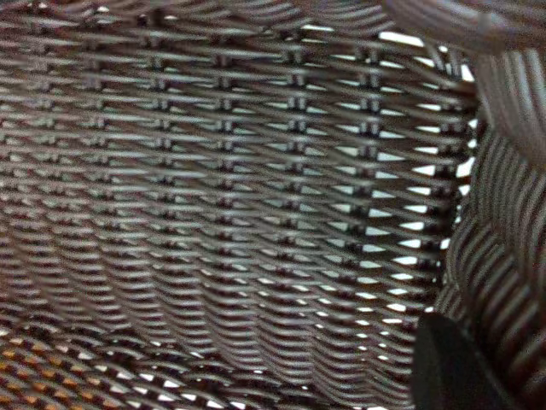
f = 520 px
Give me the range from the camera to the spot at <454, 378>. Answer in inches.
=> 3.7in
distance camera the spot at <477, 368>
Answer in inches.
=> 3.8in
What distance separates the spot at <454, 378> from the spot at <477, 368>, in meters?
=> 0.006m
